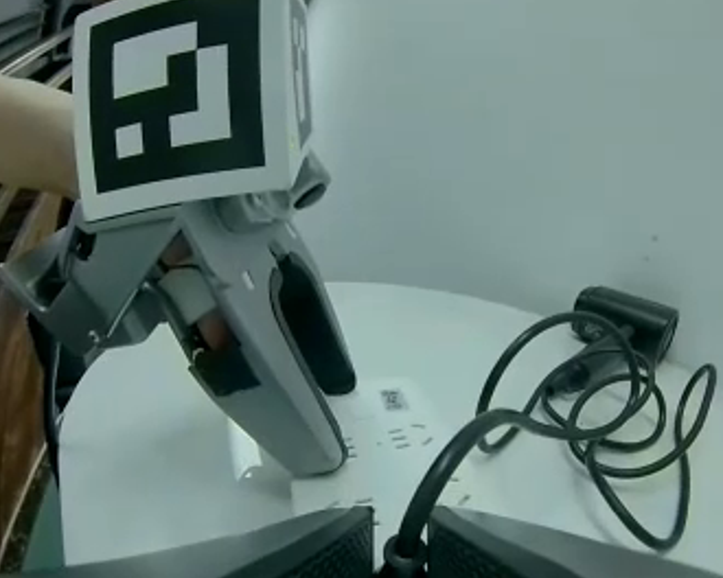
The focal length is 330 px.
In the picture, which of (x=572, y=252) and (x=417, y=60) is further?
(x=417, y=60)

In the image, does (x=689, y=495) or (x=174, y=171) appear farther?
(x=689, y=495)

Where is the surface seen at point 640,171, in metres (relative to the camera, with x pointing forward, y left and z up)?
(0.342, -0.354, 0.168)

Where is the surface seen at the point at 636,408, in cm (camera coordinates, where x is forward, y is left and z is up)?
(17.6, -19.3, -7.8)

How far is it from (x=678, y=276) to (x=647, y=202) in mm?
104

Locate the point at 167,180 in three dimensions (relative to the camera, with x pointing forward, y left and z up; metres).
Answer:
(0.092, 0.057, 0.033)

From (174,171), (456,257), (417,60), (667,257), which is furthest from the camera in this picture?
(417,60)

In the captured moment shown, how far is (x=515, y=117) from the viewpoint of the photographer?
0.537 meters

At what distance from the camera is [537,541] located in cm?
6.0

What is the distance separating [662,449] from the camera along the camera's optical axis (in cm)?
17.0

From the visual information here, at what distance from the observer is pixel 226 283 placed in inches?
4.41

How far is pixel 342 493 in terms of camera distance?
13.5 centimetres

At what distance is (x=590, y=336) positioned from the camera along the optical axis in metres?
0.347

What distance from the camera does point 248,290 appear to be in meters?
0.123

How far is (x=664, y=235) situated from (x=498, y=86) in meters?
0.418

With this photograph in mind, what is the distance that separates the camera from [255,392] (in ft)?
0.405

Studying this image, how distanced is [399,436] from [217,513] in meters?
0.113

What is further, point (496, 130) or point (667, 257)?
point (496, 130)

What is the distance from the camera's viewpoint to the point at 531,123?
507mm

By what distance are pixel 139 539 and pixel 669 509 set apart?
0.311 m

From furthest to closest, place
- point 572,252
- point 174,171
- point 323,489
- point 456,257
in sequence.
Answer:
point 456,257 > point 572,252 > point 323,489 > point 174,171

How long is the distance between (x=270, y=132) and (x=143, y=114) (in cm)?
3.8

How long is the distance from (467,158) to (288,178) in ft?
2.176
